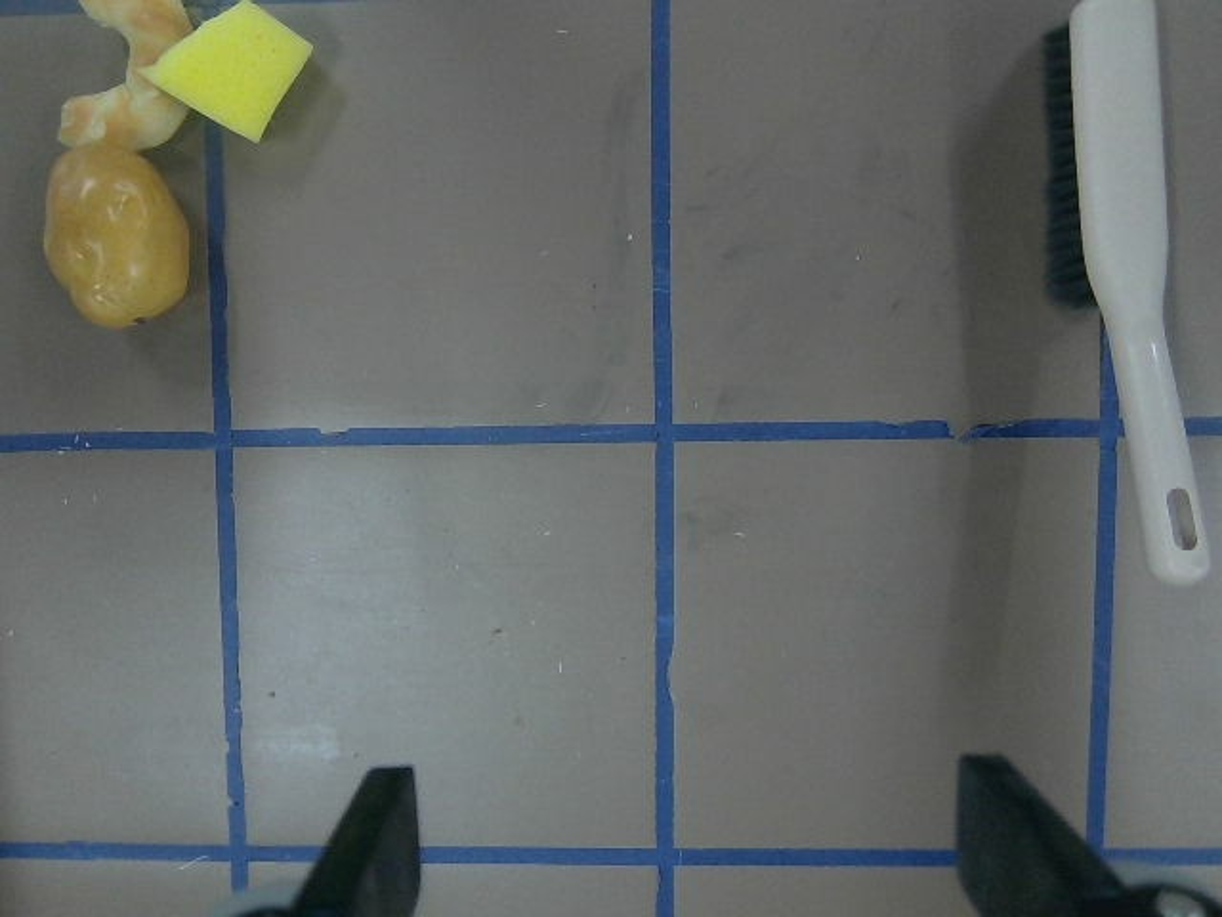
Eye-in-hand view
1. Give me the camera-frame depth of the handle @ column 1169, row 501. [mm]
402 mm from the camera.
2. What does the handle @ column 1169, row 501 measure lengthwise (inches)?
Estimated 4.8 in.
